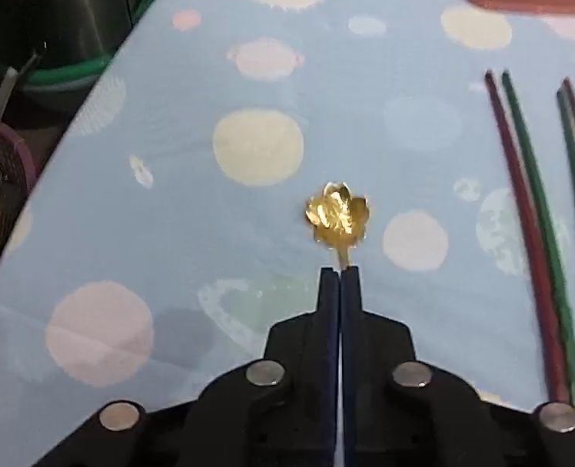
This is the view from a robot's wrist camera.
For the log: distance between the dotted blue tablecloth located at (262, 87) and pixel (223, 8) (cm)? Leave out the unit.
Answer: 8.2
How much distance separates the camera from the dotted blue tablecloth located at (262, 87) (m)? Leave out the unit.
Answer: 0.250
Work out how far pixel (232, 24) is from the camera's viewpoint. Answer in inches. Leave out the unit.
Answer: 10.9
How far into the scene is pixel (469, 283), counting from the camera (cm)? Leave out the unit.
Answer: 19.6
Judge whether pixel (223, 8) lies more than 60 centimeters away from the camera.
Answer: no
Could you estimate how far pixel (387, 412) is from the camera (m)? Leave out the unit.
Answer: 0.078
